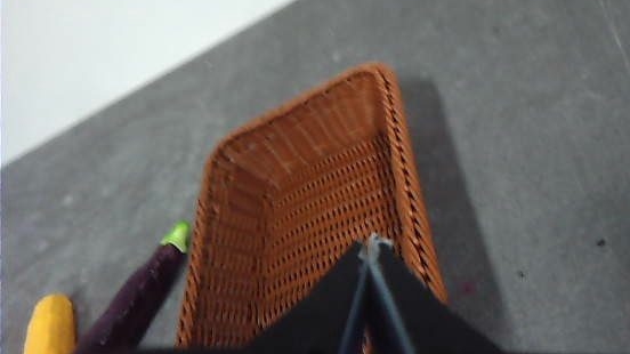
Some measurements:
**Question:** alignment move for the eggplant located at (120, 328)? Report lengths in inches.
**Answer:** left: 8.9 inches / down: 9.5 inches

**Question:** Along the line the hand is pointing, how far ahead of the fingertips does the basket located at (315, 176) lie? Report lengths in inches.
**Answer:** 12.4 inches

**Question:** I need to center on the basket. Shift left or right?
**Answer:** left

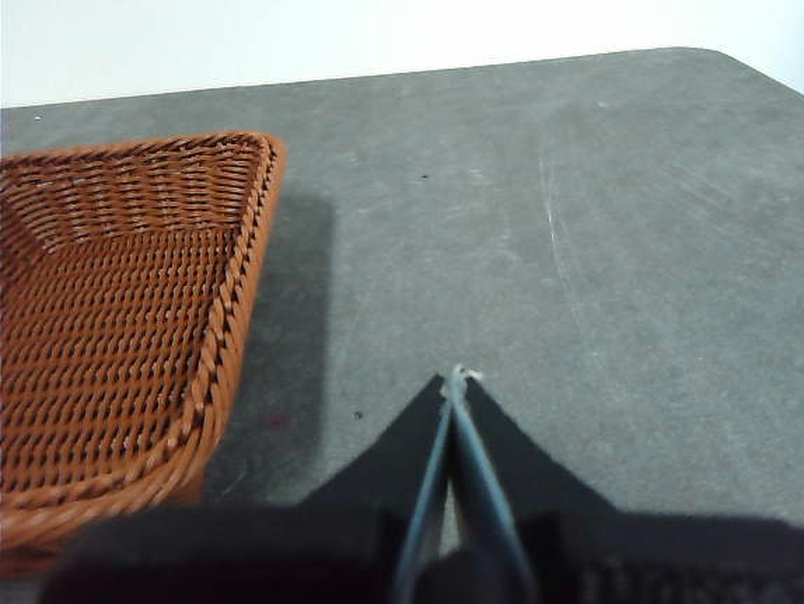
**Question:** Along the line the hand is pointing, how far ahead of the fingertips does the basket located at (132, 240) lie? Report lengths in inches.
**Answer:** 10.6 inches

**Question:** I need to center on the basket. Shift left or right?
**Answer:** left

